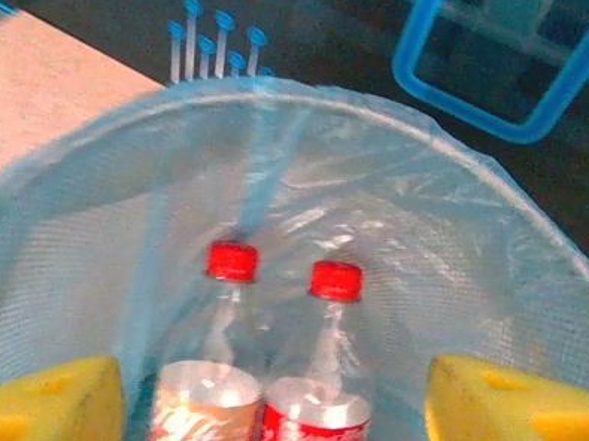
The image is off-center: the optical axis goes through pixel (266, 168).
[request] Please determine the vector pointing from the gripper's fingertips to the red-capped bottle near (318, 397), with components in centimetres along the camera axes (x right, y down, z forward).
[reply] 2.8, 9.3, 23.2
